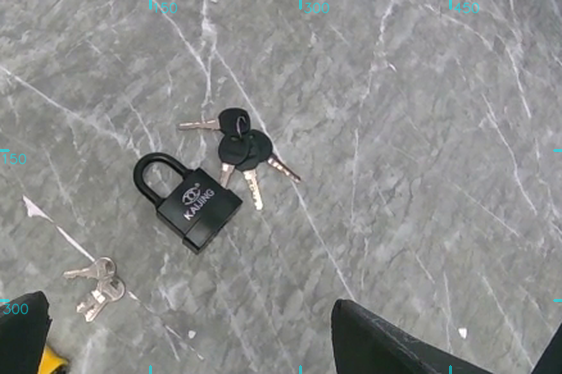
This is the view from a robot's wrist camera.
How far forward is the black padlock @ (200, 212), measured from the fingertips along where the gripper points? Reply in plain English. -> 7.7 inches or so.
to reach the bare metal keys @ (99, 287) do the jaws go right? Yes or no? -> No
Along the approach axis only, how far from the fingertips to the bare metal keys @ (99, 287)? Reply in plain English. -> Estimated 5.8 inches.
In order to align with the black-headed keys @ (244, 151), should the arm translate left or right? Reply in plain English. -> Right, judging by the image.
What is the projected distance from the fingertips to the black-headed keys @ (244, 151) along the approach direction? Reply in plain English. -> 10.2 inches forward.
